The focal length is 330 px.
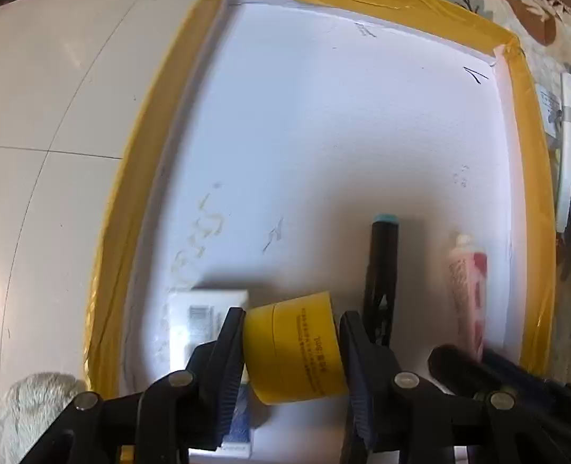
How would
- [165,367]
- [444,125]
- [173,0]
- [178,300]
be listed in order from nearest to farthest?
[178,300] → [165,367] → [444,125] → [173,0]

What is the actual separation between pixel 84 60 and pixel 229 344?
0.97 meters

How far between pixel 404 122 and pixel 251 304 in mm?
143

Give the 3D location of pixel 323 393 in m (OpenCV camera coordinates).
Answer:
(0.013, 0.057, 0.105)

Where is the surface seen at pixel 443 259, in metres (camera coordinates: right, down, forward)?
(0.090, 0.016, 0.171)

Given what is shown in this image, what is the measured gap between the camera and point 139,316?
15.4 cm

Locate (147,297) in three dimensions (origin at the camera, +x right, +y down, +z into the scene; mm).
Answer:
(-72, 34, 157)

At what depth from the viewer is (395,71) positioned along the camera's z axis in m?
0.20

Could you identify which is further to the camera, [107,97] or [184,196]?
[107,97]

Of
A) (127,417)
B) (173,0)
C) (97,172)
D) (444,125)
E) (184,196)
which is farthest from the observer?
(173,0)

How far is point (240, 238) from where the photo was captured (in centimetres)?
16.7

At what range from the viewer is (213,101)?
18.3 centimetres

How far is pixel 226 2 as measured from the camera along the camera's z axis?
19.1 centimetres

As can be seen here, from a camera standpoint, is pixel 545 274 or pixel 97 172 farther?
pixel 97 172

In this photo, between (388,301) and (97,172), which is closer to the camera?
(388,301)

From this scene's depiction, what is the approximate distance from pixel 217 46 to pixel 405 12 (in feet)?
0.45

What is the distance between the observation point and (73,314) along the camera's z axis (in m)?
0.55

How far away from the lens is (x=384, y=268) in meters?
0.15

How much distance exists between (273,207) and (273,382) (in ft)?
0.30

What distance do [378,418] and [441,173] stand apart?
0.16 metres

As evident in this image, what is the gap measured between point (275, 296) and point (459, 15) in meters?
0.23

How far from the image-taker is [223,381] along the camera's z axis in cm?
8.1

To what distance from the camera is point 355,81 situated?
19.2 centimetres
